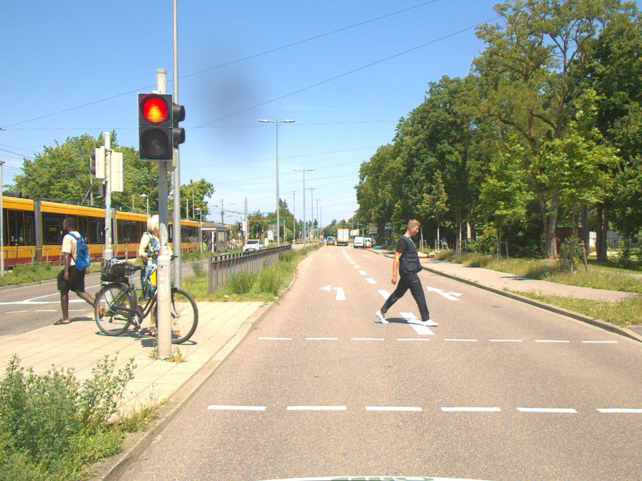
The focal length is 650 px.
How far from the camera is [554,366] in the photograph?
765cm

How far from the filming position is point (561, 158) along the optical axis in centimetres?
2067

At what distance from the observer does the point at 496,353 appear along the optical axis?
28.3ft

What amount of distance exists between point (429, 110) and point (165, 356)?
57.2 m

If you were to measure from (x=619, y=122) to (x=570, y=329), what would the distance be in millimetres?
28943

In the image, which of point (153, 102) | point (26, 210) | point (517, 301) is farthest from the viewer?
point (26, 210)

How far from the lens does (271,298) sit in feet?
48.3

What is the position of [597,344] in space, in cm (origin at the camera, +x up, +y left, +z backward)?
(-146, -407, -938)

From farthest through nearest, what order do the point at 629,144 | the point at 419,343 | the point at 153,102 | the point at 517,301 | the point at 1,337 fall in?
the point at 629,144 → the point at 517,301 → the point at 1,337 → the point at 419,343 → the point at 153,102

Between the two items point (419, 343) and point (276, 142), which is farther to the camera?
point (276, 142)

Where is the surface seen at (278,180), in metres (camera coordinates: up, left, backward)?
(3.69, 2.71, -41.81)

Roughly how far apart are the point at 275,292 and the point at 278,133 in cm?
2721

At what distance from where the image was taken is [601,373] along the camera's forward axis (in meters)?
7.30

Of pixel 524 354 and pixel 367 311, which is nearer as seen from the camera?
pixel 524 354

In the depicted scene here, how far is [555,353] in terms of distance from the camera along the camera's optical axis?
340 inches

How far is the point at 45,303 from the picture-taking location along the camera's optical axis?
16.7m

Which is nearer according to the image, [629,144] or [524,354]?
[524,354]

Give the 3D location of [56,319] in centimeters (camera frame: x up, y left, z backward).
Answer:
(-149, 525, -1311)

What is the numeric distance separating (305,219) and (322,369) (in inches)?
2489

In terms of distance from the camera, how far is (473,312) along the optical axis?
13248mm

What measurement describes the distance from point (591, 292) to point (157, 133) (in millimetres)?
12874

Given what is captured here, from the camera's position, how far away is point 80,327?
36.2 ft

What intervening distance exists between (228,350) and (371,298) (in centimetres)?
823
